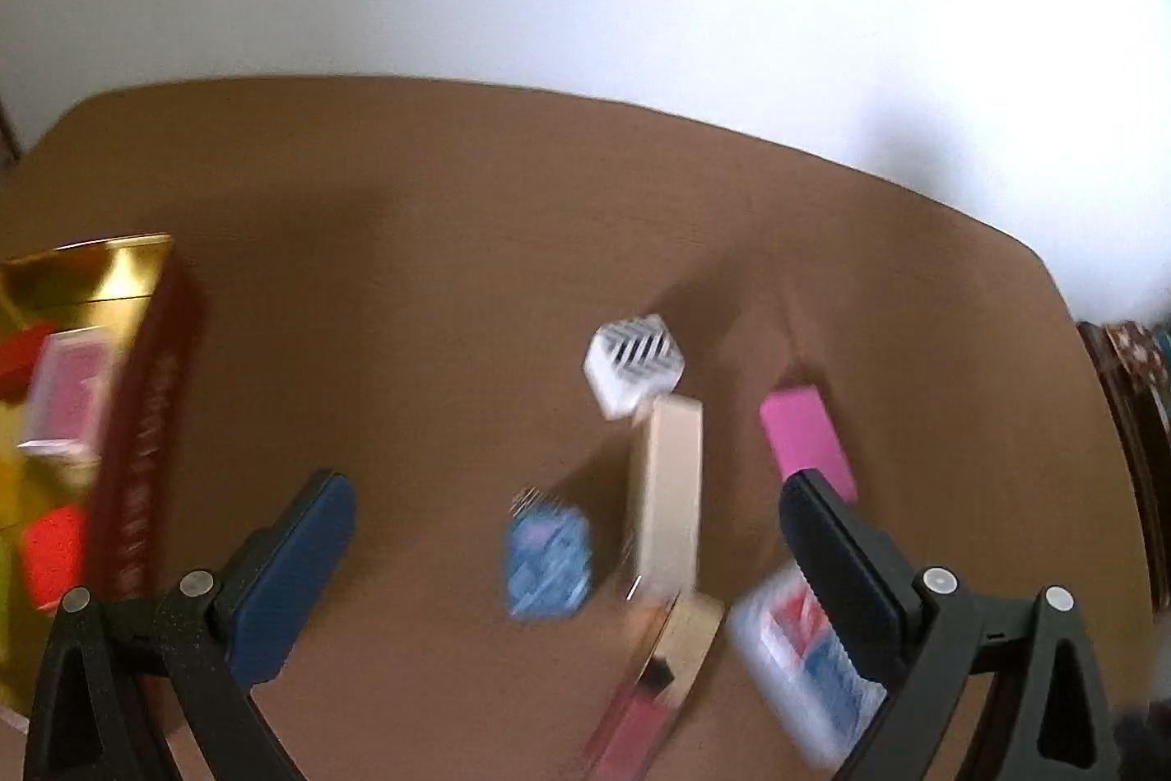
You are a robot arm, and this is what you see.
To look directly at the pink block located at (807, 445), should a person sharing the camera's viewpoint turn right or left?
a: right b: left
Answer: a
Ranking the objects by how close they appear to the image's bottom edge, closest first, does the lip gloss tube rank above the pink block located at (807, 445)?
a: no b: yes
Answer: b
In a depth visualization where nearer surfaces are drawn brighter, which would appear darker, the pink block located at (807, 445) or the lip gloss tube?
a: the lip gloss tube b: the pink block
Answer: b
